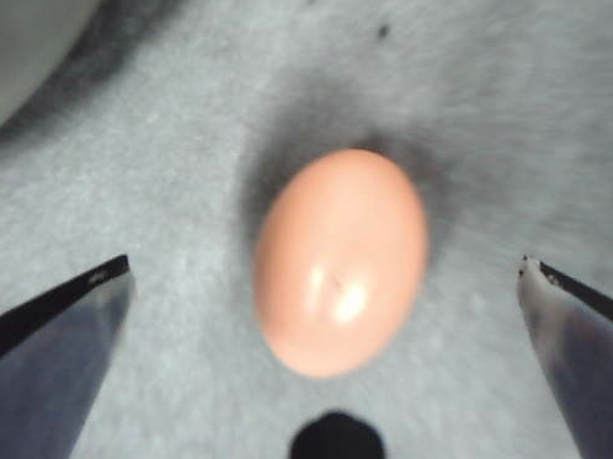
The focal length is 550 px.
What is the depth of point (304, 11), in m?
0.175
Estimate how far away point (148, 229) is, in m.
0.176
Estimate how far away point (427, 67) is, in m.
0.171
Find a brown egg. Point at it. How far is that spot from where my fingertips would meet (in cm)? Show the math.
Where the fingertips would meet: at (328, 270), depth: about 13.4 cm
Brown egg: at (341, 250), depth: about 13.9 cm
Forward = object depth - fingertip depth = 13.9 - 13.4 = 0.5 cm
Right of the fingertips: about 0.3 cm
Down from the fingertips: about -0.4 cm
Distance = sqrt(forward^2 + right^2 + down^2) = sqrt(0.5^2 + 0.3^2 + (-0.4)^2) = 0.7 cm
